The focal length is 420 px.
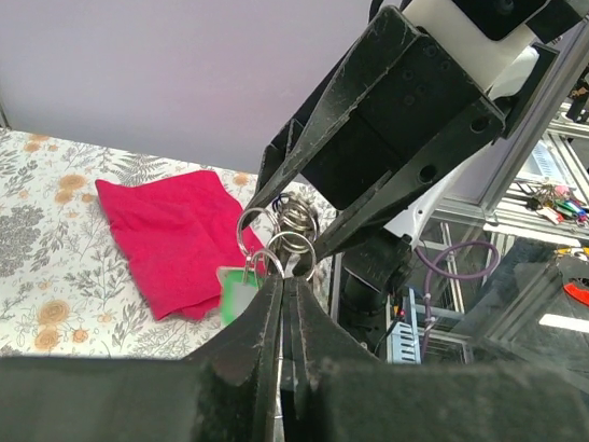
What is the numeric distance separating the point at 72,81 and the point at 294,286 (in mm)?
848

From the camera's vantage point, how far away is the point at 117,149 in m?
0.830

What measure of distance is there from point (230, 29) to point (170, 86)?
6.47 inches

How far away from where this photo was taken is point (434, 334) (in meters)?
0.614

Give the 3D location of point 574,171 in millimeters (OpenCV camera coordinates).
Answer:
(679, -119, 1014)

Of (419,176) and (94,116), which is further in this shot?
(94,116)

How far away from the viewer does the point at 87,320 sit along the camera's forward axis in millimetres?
550

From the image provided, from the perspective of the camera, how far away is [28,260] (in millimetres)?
608

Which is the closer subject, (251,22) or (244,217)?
(244,217)

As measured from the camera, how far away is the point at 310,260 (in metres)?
0.186

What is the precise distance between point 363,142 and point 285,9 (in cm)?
53.5

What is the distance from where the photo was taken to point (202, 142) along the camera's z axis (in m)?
0.855

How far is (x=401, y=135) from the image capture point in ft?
0.708

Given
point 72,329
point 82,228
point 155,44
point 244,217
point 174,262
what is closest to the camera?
point 244,217

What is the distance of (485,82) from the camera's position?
19.1cm

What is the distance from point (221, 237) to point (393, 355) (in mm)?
312

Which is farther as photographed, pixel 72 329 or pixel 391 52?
pixel 72 329

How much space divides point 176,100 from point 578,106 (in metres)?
1.073

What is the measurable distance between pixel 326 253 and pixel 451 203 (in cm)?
73.3

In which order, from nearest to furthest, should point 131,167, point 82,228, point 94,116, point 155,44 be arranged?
point 82,228
point 155,44
point 131,167
point 94,116

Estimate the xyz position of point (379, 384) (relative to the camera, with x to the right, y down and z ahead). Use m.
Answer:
(0.007, 0.013, 0.032)

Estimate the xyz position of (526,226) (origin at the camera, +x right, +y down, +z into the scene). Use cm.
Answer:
(46.2, 1.2, 83.3)

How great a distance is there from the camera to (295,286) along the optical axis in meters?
0.128
